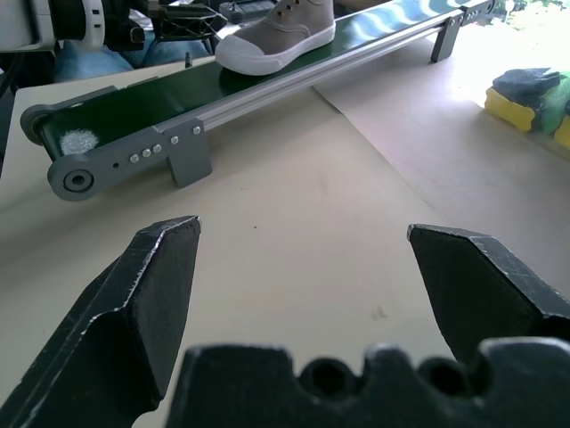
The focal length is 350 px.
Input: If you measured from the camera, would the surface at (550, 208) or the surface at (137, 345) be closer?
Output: surface at (137, 345)
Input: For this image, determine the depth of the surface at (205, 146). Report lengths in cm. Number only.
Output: 34.5
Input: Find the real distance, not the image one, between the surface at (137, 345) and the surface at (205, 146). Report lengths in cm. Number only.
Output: 30.2
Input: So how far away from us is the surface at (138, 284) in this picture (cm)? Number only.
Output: 6.2
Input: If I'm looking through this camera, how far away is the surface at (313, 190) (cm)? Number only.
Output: 35.8
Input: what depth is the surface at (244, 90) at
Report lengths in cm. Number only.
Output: 35.3
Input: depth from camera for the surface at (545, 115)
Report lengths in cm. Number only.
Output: 39.8
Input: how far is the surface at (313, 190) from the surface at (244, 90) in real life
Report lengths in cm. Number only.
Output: 12.2
